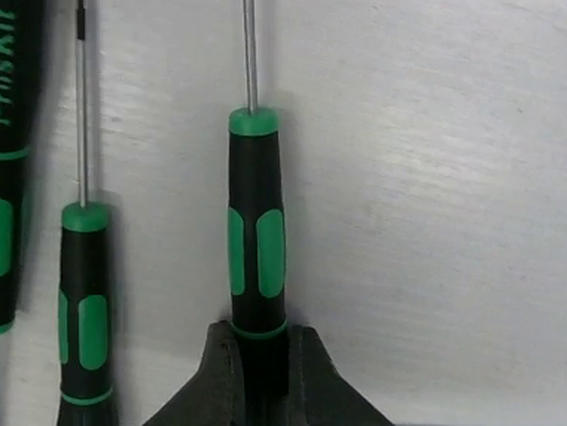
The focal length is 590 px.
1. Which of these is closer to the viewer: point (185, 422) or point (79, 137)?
point (185, 422)
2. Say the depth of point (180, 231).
approximately 5.4 inches
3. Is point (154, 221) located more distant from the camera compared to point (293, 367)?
yes
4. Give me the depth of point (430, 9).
approximately 4.6 inches
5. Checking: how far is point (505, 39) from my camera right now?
approximately 4.7 inches
